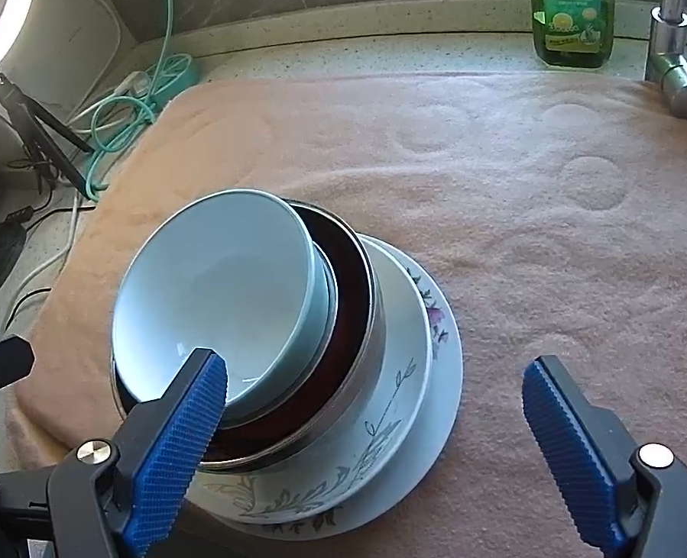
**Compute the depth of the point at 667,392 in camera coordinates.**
22 cm.

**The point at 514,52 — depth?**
47 cm.

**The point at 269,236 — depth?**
21 cm.

